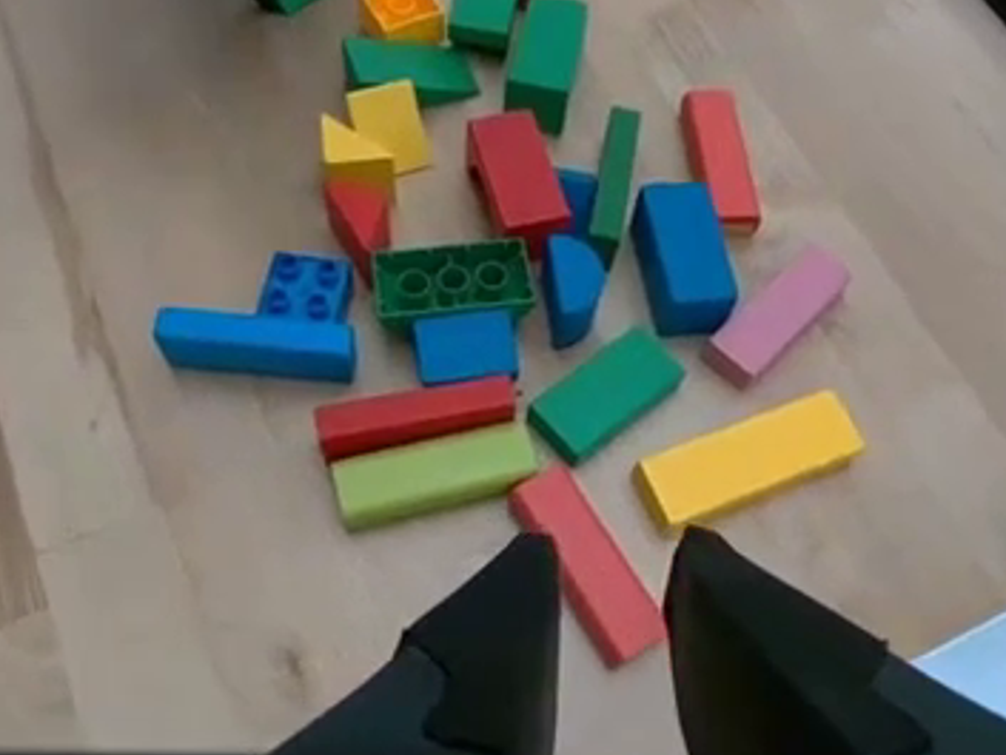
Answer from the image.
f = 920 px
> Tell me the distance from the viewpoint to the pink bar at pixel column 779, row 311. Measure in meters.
0.394 meters.
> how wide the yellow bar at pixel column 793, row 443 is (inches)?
1.1 inches.
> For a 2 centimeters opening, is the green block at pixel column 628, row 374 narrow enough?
Nope.
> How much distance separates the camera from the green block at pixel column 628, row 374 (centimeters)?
37.4 centimeters.
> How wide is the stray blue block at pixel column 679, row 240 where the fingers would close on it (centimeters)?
3.6 centimeters.
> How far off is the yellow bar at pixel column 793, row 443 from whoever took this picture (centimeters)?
36.7 centimeters.
